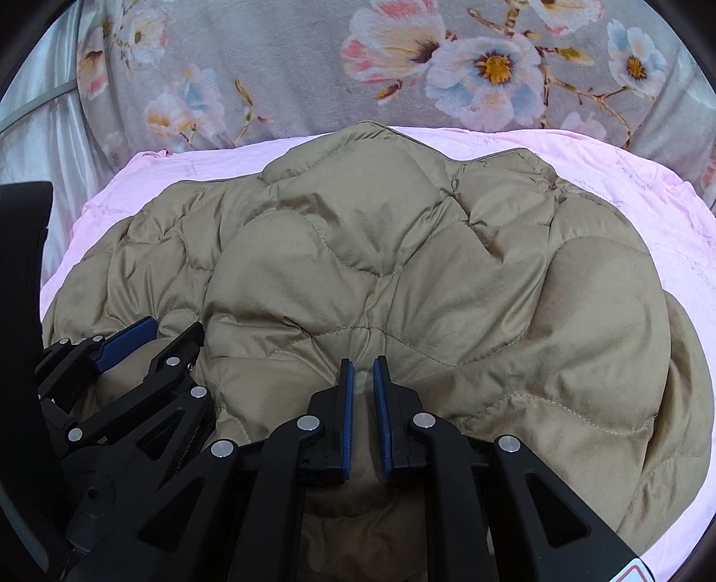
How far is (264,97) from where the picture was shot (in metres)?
0.40

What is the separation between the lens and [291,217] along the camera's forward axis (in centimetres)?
13.9

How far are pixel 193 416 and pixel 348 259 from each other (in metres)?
0.10

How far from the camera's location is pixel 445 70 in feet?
1.07

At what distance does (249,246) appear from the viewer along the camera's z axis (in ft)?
0.43

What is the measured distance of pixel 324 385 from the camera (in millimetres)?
112

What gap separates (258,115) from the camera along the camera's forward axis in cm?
43.7

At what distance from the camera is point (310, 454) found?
2.60 inches

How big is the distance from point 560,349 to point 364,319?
0.293 ft

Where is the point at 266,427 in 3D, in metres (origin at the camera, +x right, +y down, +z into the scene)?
(-0.034, 0.046, 0.088)

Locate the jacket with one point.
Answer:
(402, 268)

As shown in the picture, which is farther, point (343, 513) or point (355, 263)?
point (355, 263)

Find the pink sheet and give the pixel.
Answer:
(626,187)

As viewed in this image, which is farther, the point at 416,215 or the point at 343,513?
the point at 416,215

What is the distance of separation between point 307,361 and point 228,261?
0.221ft

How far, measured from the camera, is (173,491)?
1.67 inches

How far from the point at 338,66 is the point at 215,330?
1.548 feet

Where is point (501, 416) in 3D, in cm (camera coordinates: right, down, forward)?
(5.2, 4.2, 8.5)

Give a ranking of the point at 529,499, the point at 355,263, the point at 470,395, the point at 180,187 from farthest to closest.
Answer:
the point at 180,187 > the point at 355,263 > the point at 470,395 > the point at 529,499
